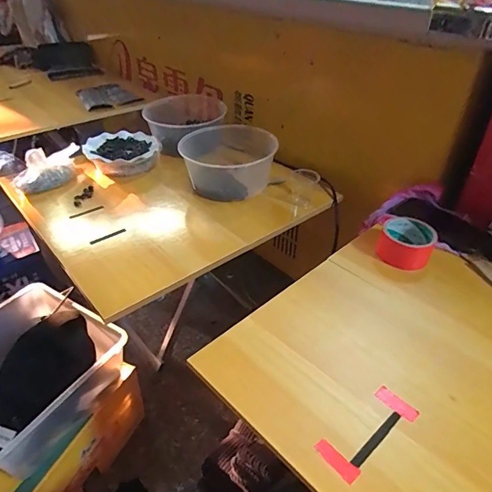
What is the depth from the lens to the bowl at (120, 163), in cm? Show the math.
Edge pixels: (83, 153), (161, 147)
Actual size across the view: about 20.6 cm
Size in the image = sqrt((161 - 83)^2 + (153 - 147)^2) = 78 px
Focal length: about 400 px
Depth = focal length * actual size / size in the image = 400 * 20.6 / 78 = 105.6 cm
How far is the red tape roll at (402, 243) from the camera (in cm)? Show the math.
Edge pixels: (380, 232), (431, 253)
Actual size across the view: about 9.3 cm
Size in the image = sqrt((431 - 380)^2 + (253 - 232)^2) = 55 px
Depth = focal length * actual size / size in the image = 400 * 9.3 / 55 = 67.6 cm
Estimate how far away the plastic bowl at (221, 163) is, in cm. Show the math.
Edge pixels: (177, 147), (278, 147)
Actual size across the view: about 24.5 cm
Size in the image = 278 - 177 = 101 px
Depth = focal length * actual size / size in the image = 400 * 24.5 / 101 = 97.0 cm
